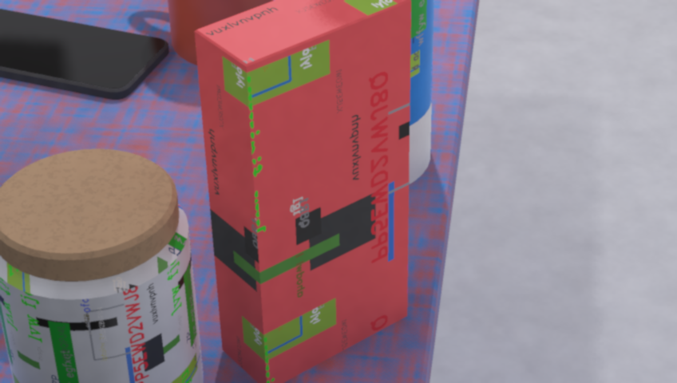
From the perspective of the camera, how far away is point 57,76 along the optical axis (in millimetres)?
909

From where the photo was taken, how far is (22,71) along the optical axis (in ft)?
3.00

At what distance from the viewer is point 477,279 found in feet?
6.80

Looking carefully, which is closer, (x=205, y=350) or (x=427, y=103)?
(x=205, y=350)

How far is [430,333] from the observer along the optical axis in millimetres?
718

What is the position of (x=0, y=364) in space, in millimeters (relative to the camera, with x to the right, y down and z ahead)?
(-166, 85, 703)

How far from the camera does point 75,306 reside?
1.954 ft

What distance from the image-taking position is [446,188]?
0.82 m

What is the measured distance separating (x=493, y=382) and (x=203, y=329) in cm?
122.0

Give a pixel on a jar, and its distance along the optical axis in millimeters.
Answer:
[96,273], 591 millimeters

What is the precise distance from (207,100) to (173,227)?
5.6cm

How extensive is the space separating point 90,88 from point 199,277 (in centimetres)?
20.0

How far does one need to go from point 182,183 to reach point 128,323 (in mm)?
226

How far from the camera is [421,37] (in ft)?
2.53

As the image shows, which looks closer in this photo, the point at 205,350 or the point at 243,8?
the point at 205,350

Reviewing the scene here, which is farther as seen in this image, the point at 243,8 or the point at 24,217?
the point at 243,8

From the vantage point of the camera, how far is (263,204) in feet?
2.04

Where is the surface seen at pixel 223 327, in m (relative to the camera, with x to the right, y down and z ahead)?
(-0.056, 0.066, 0.696)
